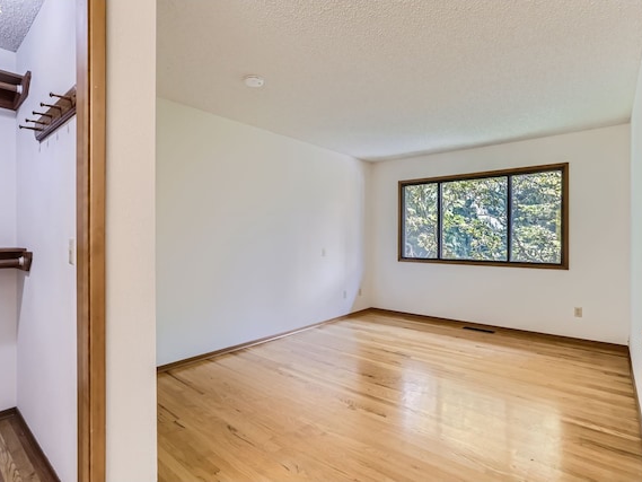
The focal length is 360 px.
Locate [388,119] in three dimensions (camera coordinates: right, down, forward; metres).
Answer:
(0.69, -1.24, 3.67)

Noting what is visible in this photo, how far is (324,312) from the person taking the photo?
494 centimetres

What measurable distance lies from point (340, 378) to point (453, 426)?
99cm

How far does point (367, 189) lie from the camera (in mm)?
5816

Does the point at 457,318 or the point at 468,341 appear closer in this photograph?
the point at 468,341

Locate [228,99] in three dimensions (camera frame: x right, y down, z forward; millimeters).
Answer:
(-818, -1242, 3137)

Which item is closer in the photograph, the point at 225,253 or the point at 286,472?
the point at 286,472

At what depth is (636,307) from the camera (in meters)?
2.75

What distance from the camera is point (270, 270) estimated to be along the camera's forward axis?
13.5ft

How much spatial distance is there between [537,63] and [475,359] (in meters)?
2.59

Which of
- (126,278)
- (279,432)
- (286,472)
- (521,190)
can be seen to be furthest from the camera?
(521,190)

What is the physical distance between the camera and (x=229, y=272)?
3.67 m

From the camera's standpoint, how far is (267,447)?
2.02 meters

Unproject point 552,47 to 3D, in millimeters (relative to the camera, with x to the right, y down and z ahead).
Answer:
(1465, -1224, 2317)

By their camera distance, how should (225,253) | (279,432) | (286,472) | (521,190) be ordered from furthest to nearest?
(521,190), (225,253), (279,432), (286,472)

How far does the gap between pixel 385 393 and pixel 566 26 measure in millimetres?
2638

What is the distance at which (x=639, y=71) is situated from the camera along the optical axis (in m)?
2.62

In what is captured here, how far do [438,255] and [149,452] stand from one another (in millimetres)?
4581

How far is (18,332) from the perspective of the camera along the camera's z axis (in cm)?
220

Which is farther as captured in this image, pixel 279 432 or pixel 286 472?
pixel 279 432

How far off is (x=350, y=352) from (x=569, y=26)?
3.08m

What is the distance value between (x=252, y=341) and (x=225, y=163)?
193 cm

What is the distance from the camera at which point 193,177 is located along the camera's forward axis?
3335 millimetres
